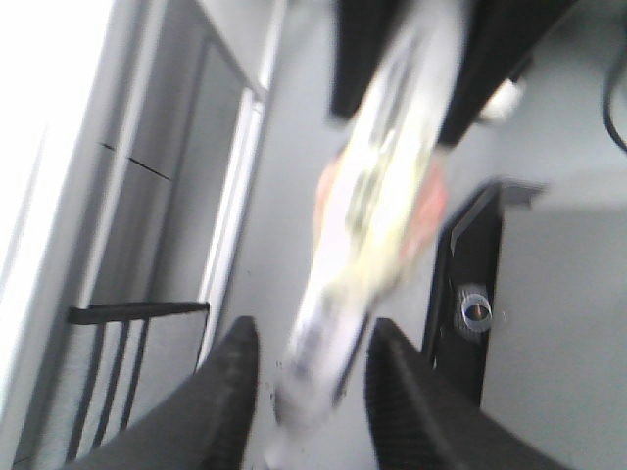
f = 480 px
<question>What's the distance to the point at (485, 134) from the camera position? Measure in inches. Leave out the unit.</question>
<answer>41.2</answer>
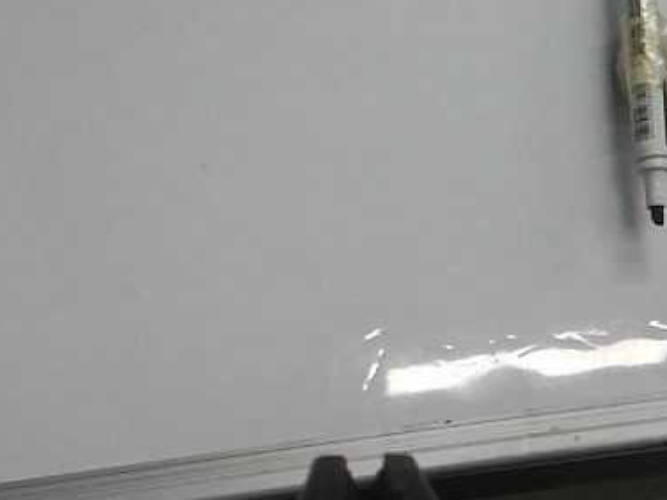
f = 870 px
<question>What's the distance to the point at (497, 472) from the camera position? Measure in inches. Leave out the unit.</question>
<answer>13.3</answer>
